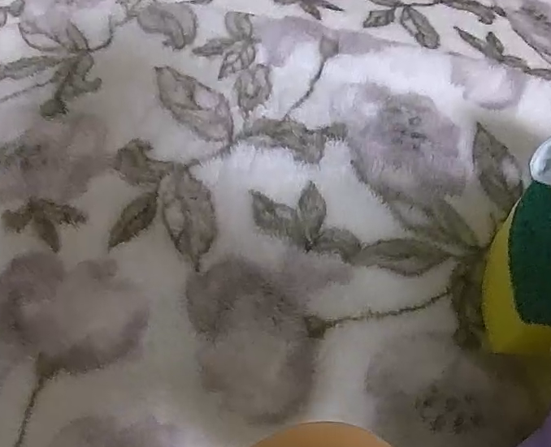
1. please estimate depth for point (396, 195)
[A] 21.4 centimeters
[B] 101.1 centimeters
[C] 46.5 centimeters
[A] 21.4 centimeters
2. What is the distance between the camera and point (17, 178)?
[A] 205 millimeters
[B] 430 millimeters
[A] 205 millimeters
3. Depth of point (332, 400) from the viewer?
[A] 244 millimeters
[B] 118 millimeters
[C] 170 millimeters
[C] 170 millimeters
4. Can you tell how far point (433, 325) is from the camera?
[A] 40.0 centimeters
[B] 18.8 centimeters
[B] 18.8 centimeters
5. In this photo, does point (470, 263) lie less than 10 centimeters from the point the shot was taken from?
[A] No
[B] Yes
[A] No
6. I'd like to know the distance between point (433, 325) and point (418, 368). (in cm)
1.9 centimeters
